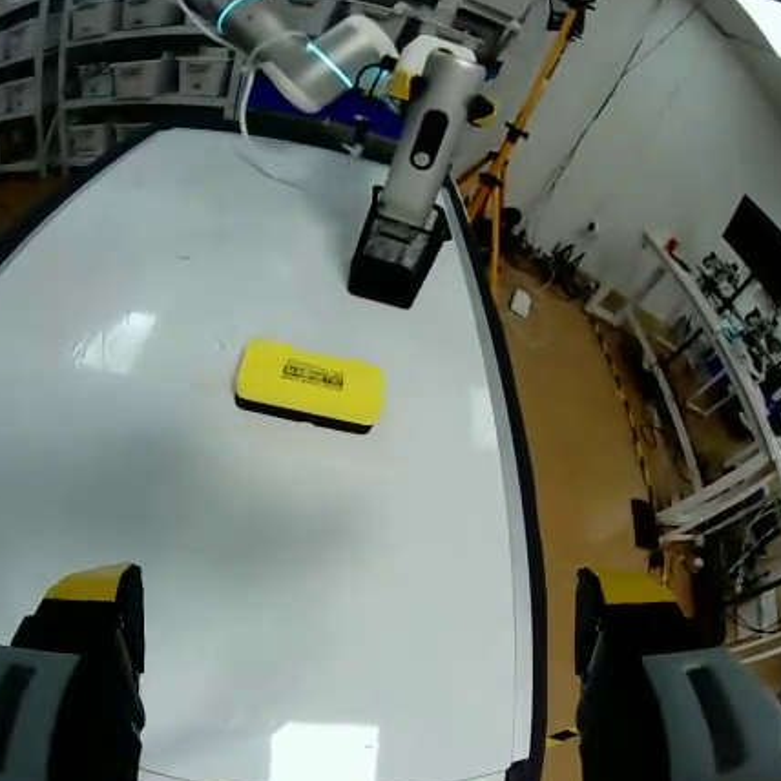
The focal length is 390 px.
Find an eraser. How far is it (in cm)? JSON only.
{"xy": [307, 384], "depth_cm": 28.3}
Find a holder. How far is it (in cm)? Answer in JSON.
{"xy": [393, 261], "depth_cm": 35.6}
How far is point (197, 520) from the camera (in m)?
0.228
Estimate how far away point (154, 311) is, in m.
0.309
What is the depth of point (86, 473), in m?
0.217
